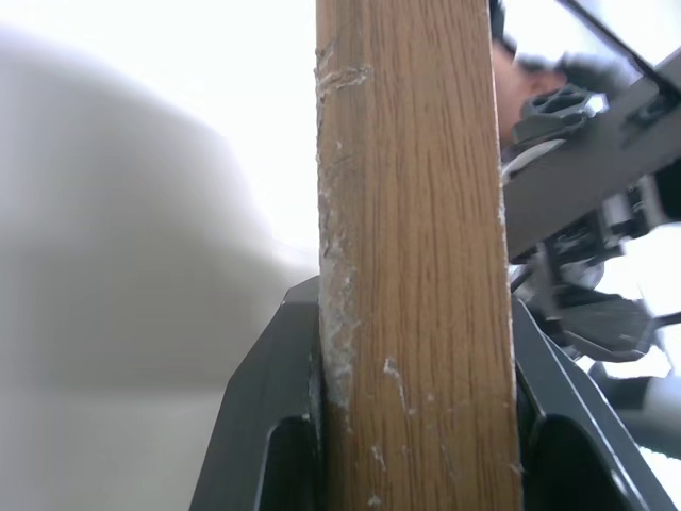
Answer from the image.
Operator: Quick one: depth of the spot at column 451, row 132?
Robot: 6.4 centimeters
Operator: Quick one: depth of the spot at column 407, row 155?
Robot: 6.4 centimeters
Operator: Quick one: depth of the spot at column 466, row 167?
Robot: 6.3 centimeters
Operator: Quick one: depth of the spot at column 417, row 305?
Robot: 6.0 centimeters
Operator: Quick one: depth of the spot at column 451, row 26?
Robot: 6.7 centimeters
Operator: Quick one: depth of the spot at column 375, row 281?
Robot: 6.1 centimeters
